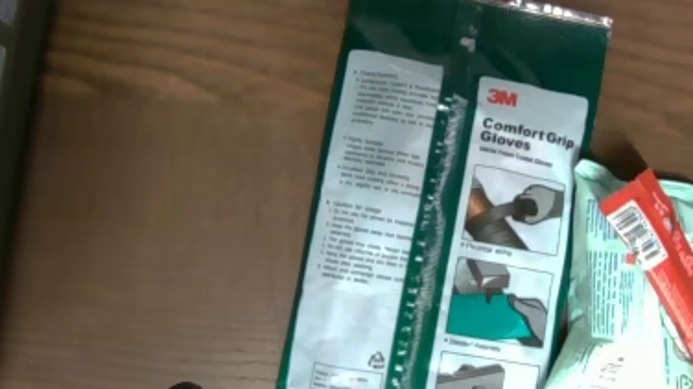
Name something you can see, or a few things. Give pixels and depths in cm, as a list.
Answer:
- red stick packet (684, 290): 26.8 cm
- mint pouch (627, 318): 26.6 cm

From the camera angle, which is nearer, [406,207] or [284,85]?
[406,207]

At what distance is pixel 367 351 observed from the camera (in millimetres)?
292

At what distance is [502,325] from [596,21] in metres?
0.172

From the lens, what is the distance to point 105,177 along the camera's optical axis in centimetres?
32.6

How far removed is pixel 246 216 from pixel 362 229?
0.202 ft

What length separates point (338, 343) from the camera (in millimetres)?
294

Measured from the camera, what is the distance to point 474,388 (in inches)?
11.30

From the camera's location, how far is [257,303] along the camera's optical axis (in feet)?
1.029

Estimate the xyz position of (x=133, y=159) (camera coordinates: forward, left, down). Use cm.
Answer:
(32.6, 10.6, -1.8)

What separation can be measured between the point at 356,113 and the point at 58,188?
0.155 meters

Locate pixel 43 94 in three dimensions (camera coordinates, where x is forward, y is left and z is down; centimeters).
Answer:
(33.3, 15.1, -5.0)

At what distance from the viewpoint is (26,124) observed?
33.1 centimetres

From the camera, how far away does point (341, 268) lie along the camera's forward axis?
0.299 metres

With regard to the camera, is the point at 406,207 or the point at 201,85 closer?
the point at 406,207

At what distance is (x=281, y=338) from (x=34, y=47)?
0.186 metres

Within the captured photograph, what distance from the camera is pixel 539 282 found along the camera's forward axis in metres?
0.292
